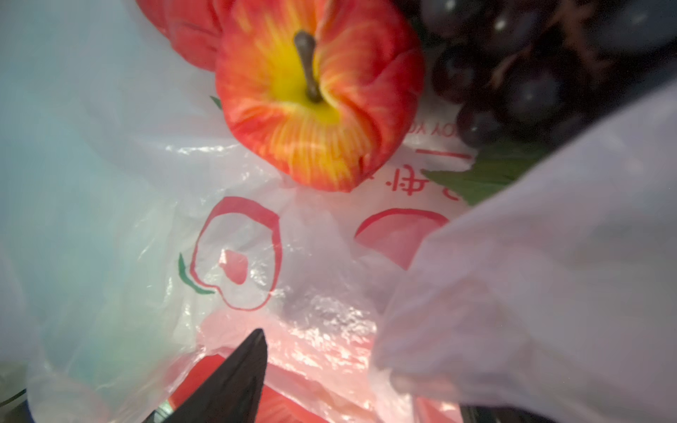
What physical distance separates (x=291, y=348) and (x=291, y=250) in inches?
1.71

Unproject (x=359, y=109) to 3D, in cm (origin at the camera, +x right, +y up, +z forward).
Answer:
(0.1, 2.5, 6.4)

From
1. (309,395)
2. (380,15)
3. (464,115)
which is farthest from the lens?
(309,395)

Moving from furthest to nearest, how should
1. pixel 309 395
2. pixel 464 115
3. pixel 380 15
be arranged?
pixel 309 395, pixel 464 115, pixel 380 15

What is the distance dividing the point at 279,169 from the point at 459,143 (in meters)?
0.083

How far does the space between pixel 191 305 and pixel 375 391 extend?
10.6 cm

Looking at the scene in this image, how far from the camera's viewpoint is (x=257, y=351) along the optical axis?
0.273 feet

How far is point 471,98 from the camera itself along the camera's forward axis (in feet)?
0.276

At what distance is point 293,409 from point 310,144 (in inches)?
5.10

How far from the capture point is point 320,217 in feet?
0.329

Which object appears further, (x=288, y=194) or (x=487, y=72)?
(x=288, y=194)

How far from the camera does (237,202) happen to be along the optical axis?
0.111 metres

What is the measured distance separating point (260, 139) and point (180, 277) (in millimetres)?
104

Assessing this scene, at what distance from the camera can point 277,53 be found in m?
0.063

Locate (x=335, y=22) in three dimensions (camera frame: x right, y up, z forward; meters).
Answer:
(-0.006, 0.044, 0.060)

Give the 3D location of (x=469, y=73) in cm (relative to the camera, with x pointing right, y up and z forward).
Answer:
(3.7, 4.1, 7.8)

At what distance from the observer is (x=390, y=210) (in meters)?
0.103

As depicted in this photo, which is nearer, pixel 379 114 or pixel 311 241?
pixel 379 114

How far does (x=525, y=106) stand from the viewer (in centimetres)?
7.3

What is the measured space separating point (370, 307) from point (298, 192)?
5.4cm

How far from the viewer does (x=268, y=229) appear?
0.103 meters

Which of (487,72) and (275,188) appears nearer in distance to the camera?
(487,72)

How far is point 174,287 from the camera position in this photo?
0.433ft
